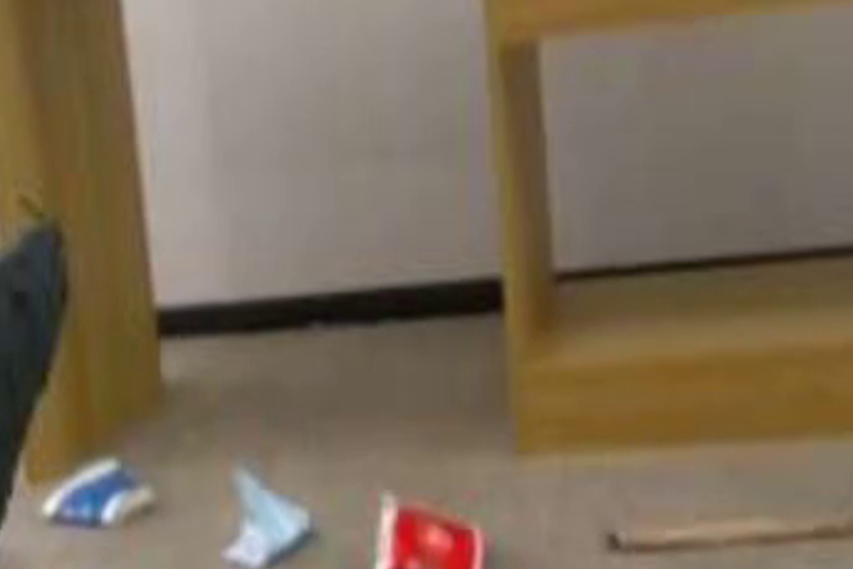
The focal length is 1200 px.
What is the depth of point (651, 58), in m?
2.035
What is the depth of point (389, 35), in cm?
213.3
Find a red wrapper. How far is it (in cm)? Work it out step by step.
Pixel: (428, 560)
Opposite edges: (376, 548), (486, 560)
Size in pixels = √((486 − 376)² + (560 − 548)²) = 111 px
Real size ≈ 11.1 cm
Depth = focal length × real size ÷ size in pixels = 1200 × 11.1 ÷ 111 = 120.0 cm
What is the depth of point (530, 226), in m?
1.603
